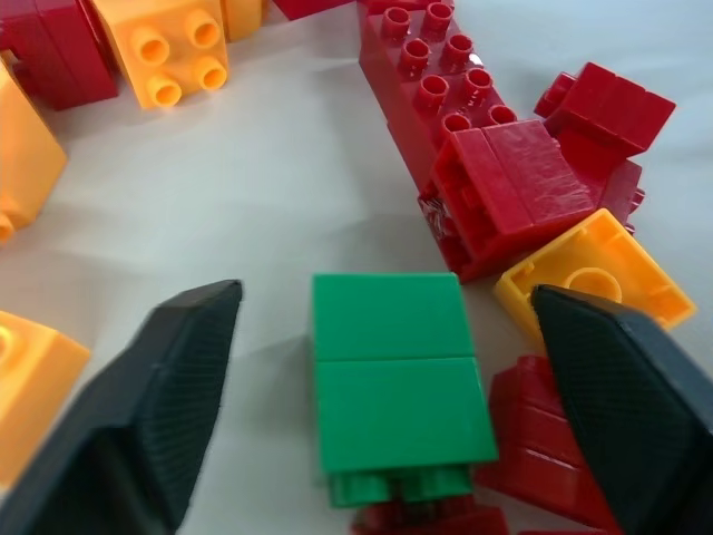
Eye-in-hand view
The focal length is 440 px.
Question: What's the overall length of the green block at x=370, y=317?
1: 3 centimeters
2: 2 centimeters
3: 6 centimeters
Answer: 1

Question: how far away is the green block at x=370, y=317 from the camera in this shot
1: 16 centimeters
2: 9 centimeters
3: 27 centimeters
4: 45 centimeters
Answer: 2

